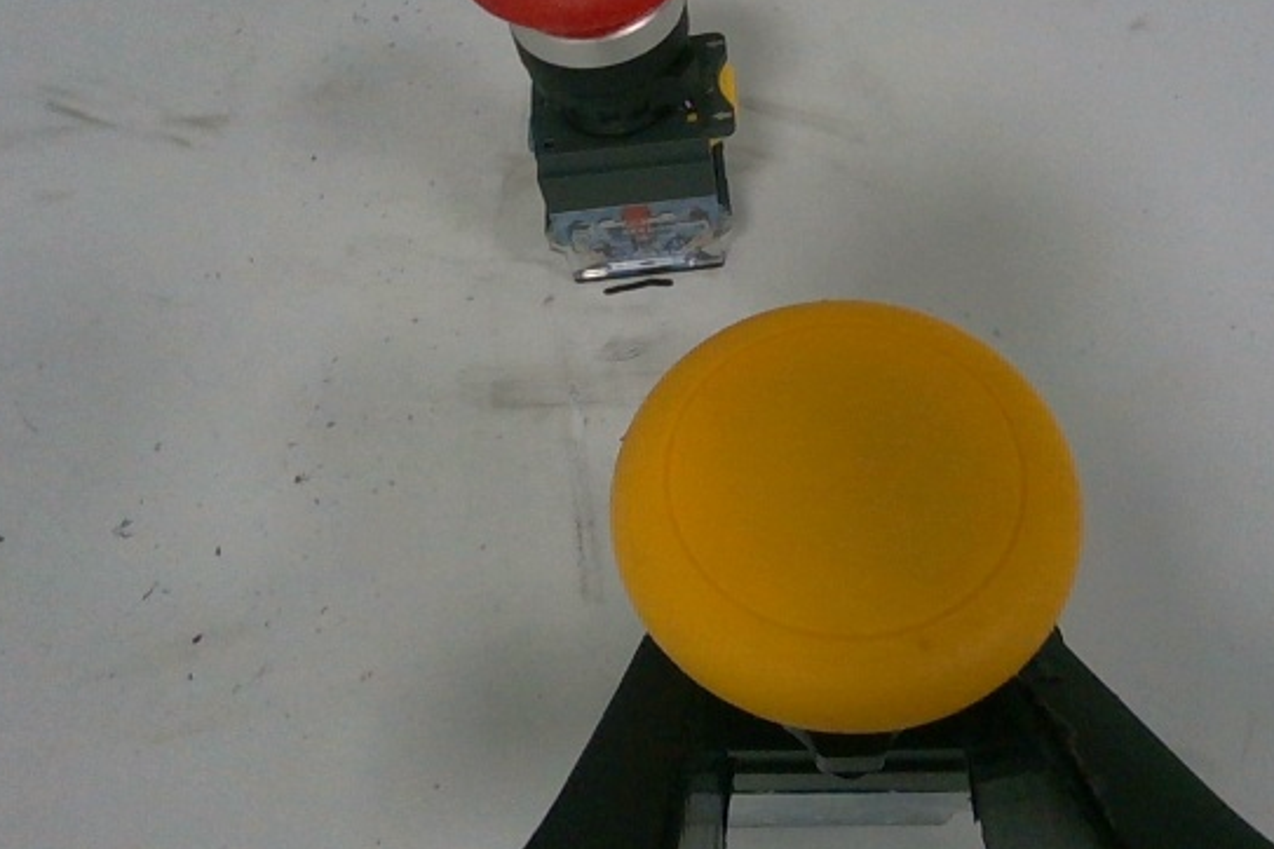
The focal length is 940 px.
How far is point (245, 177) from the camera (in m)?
0.217
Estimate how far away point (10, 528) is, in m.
0.180
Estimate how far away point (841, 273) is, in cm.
19.5
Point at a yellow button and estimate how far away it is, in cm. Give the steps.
Location: (845, 486)
Edge pixels: (613, 518), (1078, 518)
Span in the image = 1078 - 613 = 465 px
Physical span ~ 3.5 cm
Distance from the camera = focal length * physical span / span in the image = 940 * 3.5 / 465 = 7.1 cm
